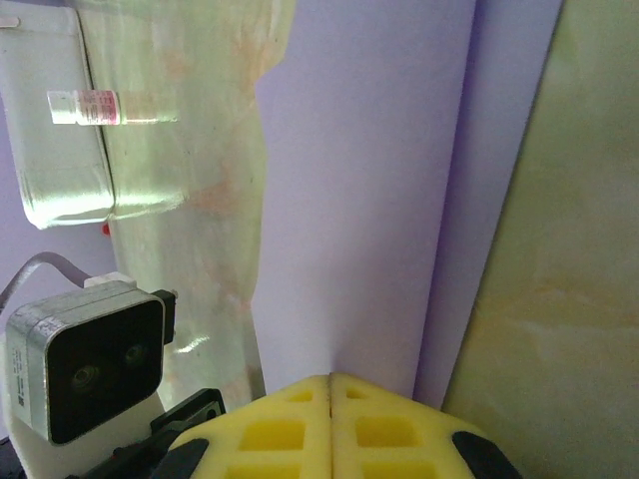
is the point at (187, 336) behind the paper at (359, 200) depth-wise yes
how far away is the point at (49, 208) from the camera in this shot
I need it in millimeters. Its depth is about 453 millimeters.
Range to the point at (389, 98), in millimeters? About 67 millimeters.
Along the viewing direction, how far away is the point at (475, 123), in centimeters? 6 centimeters.
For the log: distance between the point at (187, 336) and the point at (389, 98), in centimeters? Roughly 25 centimeters in a straight line.
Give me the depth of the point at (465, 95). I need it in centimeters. It's roughly 6 centimeters from the lens.
